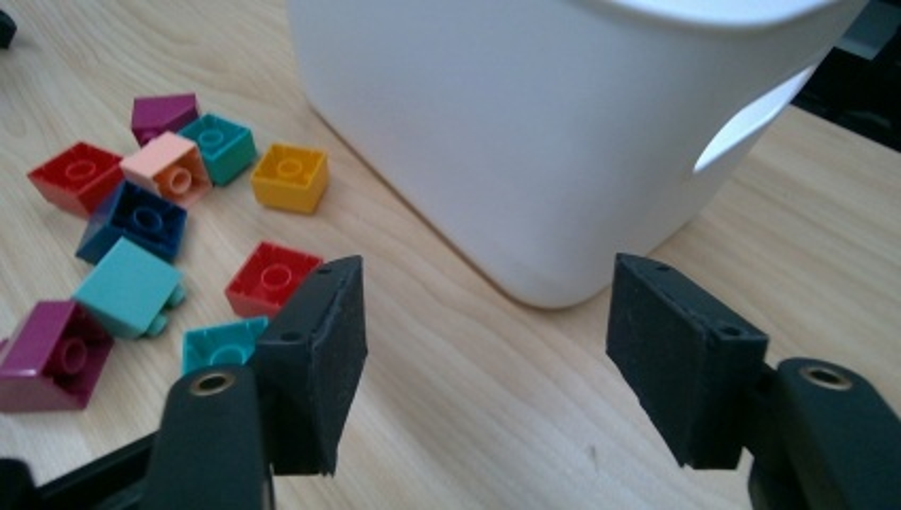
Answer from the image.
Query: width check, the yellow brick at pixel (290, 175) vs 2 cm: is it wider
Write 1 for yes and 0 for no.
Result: 1
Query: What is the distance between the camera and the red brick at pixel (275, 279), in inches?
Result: About 8.2 in.
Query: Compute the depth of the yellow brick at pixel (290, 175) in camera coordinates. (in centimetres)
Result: About 25.4 cm.
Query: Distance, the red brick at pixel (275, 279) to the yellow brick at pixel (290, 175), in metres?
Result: About 0.072 m.
